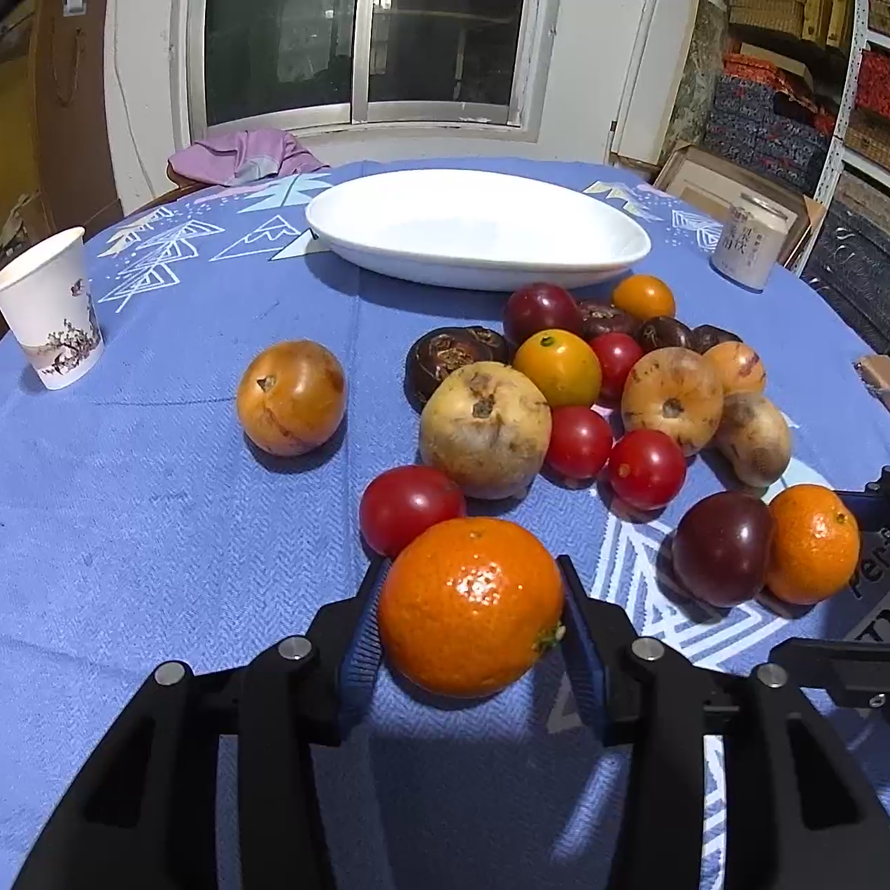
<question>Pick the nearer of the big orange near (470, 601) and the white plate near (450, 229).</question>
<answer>The big orange.</answer>
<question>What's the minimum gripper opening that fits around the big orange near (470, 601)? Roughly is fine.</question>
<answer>Approx. 4 cm.</answer>
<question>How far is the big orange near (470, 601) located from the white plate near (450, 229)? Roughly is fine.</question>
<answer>Approx. 31 cm.</answer>
